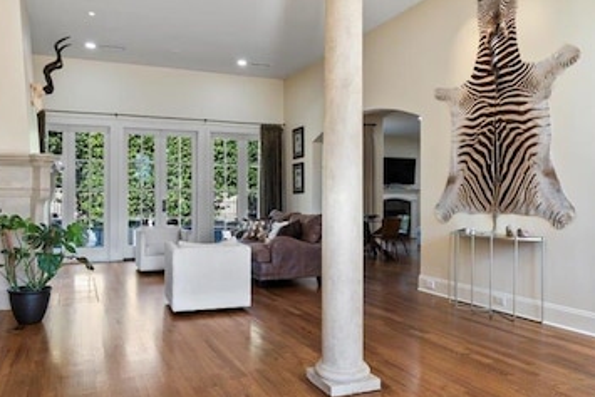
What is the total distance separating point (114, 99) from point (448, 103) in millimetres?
5782

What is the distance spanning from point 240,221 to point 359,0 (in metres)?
6.57

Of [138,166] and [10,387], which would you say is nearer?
[10,387]

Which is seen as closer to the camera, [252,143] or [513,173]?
[513,173]

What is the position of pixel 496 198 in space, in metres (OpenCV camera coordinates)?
(1.96, 0.00, 5.05)

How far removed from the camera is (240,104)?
31.3 ft

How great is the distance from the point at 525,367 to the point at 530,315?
1.43 m

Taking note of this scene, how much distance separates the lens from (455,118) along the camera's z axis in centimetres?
548

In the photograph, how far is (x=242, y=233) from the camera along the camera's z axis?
8167 millimetres

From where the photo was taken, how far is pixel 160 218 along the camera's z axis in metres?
9.07

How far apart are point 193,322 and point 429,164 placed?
3212 millimetres

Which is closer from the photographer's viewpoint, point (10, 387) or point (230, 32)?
point (10, 387)

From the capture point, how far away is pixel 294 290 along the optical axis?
6.09 m

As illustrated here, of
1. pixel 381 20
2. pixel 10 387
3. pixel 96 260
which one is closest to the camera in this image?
pixel 10 387

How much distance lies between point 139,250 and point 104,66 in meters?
3.42

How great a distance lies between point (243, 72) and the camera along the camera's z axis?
9.31m

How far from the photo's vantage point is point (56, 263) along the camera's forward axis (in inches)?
171

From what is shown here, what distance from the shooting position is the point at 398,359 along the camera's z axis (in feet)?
11.6

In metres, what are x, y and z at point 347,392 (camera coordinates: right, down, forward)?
(0.28, 1.12, 2.89)

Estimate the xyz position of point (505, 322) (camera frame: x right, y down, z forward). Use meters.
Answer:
(1.87, 1.12, 4.62)

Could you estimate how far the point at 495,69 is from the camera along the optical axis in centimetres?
501

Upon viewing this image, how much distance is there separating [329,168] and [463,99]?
2965 mm

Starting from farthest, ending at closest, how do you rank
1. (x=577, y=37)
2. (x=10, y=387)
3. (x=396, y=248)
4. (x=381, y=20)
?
1. (x=396, y=248)
2. (x=381, y=20)
3. (x=577, y=37)
4. (x=10, y=387)
